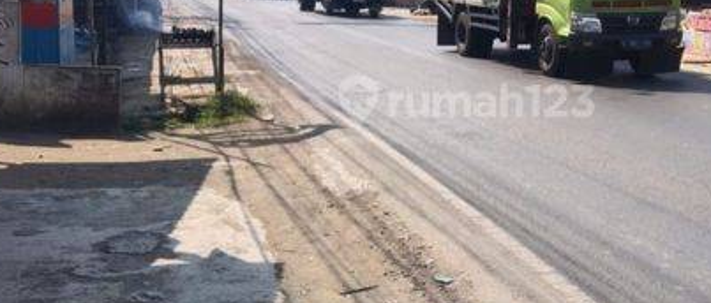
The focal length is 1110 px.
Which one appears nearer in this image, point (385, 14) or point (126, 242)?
point (126, 242)

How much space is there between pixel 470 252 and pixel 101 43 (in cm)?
943

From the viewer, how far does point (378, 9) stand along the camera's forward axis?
39.2m

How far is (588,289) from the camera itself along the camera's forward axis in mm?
6329

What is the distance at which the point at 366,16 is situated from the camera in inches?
1574

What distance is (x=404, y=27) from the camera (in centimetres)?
3266

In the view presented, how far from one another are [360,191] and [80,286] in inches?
129

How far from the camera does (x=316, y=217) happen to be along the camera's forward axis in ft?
28.1

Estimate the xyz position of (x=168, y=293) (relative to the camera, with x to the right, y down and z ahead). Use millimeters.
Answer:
(-1052, 803, 6485)

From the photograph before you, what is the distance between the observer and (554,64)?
18045 mm

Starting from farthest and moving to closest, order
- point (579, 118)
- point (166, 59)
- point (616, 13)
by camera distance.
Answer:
point (166, 59) > point (616, 13) > point (579, 118)

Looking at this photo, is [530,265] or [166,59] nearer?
[530,265]

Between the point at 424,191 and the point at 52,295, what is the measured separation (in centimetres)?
363

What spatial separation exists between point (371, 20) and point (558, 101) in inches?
887

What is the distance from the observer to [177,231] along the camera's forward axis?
7.94m

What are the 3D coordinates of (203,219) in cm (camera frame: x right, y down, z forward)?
(-110, 49, 832)

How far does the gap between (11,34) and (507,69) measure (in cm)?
972

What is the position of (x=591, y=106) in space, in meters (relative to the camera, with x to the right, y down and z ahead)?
(3.12, -0.59, 14.45)

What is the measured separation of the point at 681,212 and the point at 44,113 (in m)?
7.08

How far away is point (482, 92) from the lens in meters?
16.1

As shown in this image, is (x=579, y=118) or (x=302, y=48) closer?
(x=579, y=118)

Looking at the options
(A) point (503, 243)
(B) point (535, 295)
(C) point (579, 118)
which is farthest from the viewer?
(C) point (579, 118)

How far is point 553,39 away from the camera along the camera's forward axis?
18060mm
